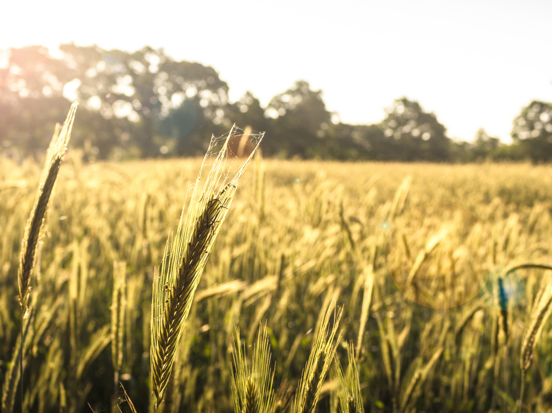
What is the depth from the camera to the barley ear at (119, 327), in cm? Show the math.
Edges: (122, 261), (114, 391)
True span parallel to the image plane ≈ 21.6 cm
Apparent span = √((122 - 114)² + (391 - 261)²) = 130 px
Focal length ≈ 350 px
Distance from the camera = focal length × true span / apparent span = 350 × 21.6 / 130 = 58.2 cm
